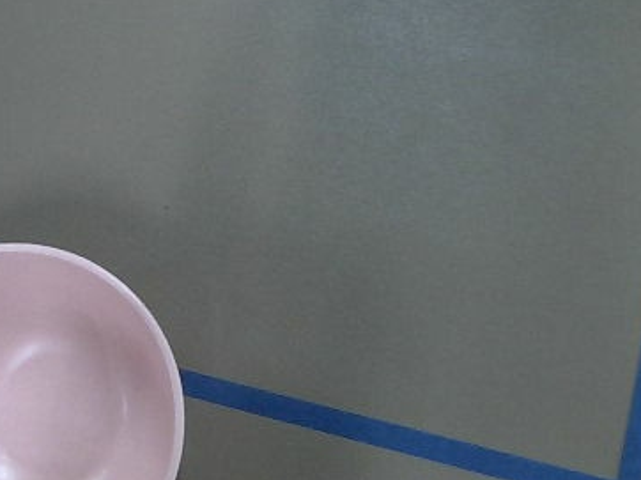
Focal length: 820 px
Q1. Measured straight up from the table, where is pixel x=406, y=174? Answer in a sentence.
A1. Measured up from the table, pixel x=406, y=174 is at 0.000m.

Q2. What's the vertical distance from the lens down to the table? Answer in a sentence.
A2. The lens's height over the table is 0.331m.

